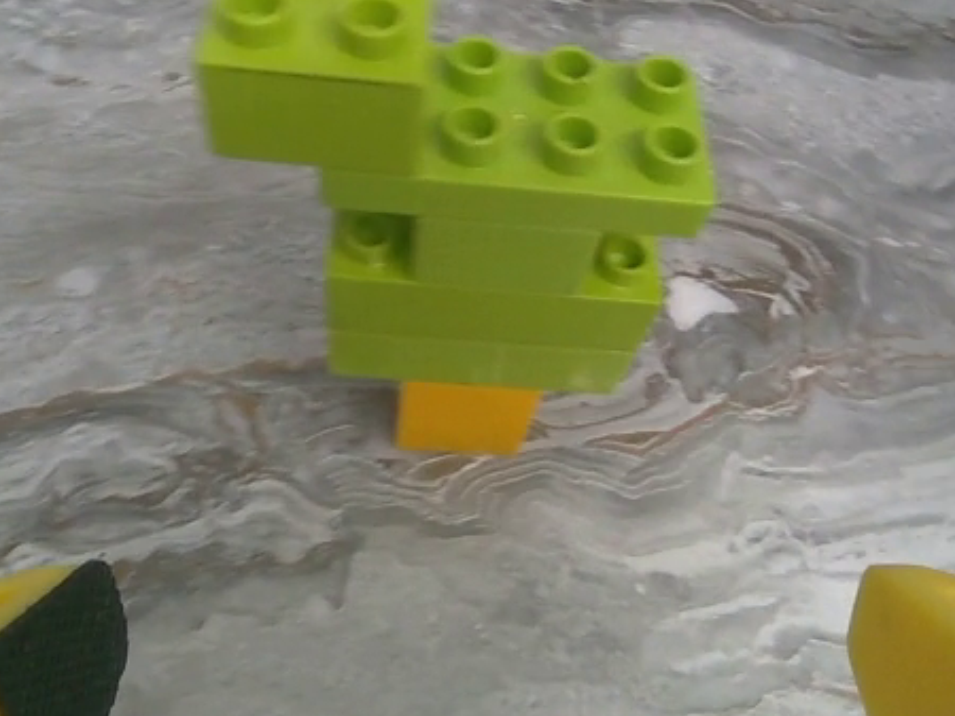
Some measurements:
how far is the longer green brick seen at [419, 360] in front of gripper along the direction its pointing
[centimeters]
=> 8.3 centimeters
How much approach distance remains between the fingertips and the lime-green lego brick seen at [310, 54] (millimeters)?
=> 48 millimeters
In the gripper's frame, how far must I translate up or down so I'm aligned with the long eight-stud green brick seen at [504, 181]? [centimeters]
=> Up 3.2 centimeters
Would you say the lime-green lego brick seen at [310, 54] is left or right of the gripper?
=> Left
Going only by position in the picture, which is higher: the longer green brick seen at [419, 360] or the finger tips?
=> The longer green brick seen at [419, 360]
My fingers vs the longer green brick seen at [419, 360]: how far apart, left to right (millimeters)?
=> Left 13 millimeters
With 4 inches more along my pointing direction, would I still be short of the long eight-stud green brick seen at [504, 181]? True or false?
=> False
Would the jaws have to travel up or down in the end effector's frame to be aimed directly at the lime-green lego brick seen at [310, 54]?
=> Up
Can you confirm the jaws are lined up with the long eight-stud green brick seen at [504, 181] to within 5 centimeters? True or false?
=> True
